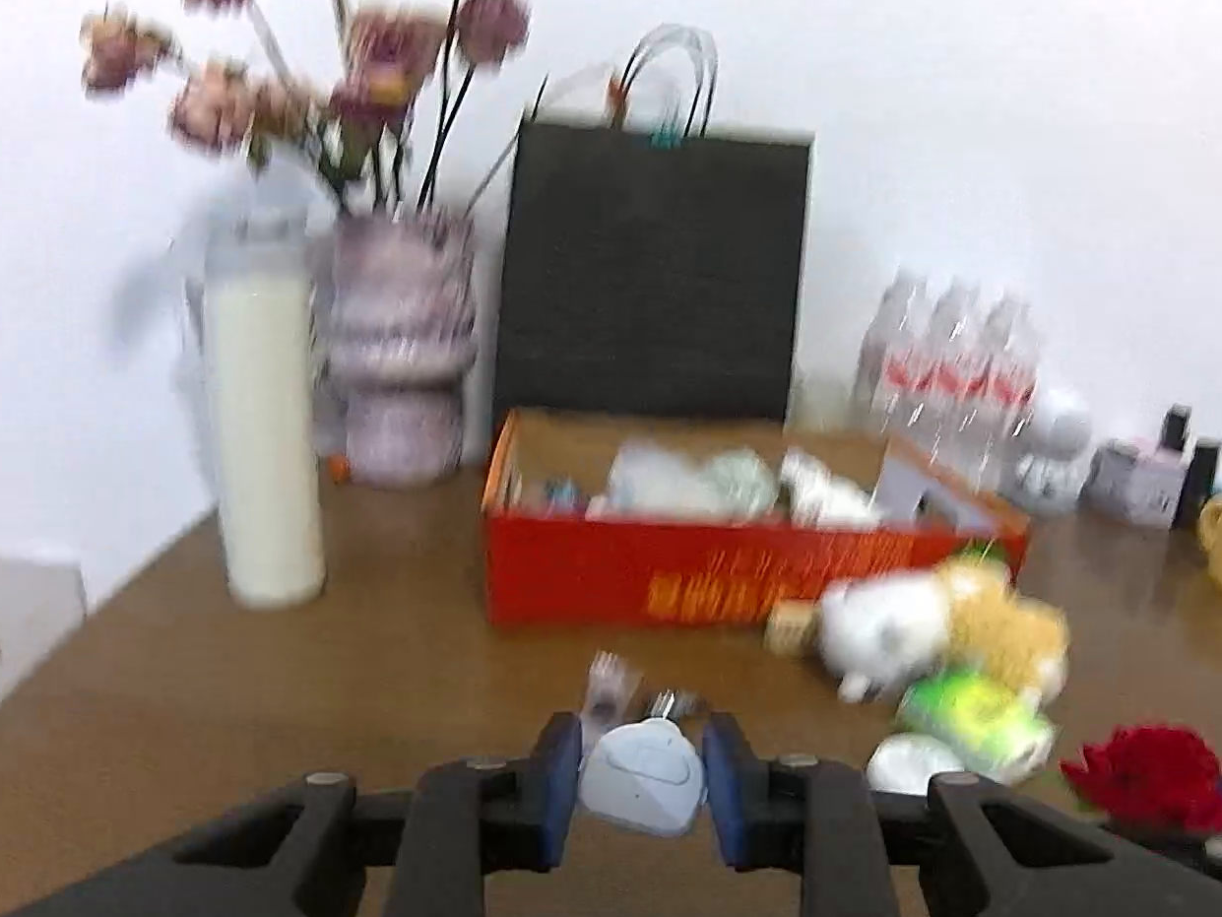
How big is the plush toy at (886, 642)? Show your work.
Physical size ≈ 5.9 cm
Opposite edges: (876, 577), (894, 690)
Apparent size = √((894 - 876)² + (690 - 577)²) = 114 px
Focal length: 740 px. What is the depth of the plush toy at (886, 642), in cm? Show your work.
Depth = focal length × physical size / apparent size = 740 × 5.9 / 114 = 38.3 cm
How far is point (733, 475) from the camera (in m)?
0.560
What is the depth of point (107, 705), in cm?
28.5
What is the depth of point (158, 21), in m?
0.503
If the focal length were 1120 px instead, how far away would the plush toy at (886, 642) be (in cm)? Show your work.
Depth = focal length × physical size / apparent size = 1120 × 5.9 / 114 = 58.0 cm
